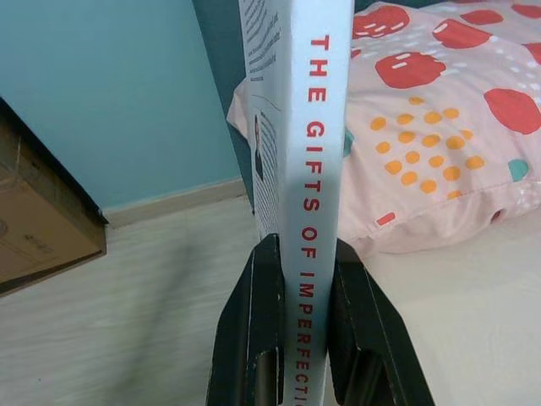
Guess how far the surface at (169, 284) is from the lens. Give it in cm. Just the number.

85.0

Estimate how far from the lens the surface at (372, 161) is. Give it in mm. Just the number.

332

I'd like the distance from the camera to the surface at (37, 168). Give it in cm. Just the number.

74.8

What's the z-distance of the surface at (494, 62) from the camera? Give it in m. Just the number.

0.370

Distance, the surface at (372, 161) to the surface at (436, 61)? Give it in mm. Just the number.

146

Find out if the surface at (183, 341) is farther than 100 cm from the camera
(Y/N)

N

